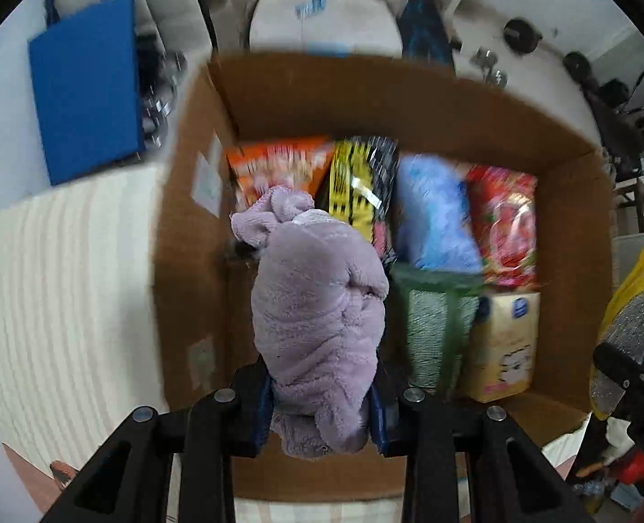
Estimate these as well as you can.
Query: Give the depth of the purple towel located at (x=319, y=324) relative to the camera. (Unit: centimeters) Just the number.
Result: 8.3
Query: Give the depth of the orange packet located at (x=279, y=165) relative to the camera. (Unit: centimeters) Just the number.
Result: 17.9
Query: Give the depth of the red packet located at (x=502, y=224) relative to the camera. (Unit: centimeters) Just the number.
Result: 20.0
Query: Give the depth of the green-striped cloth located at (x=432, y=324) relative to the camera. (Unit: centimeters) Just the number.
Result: 17.6
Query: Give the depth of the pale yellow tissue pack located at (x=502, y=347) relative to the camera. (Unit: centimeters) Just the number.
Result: 17.9
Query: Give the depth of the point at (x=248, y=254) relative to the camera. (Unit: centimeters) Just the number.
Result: 17.8
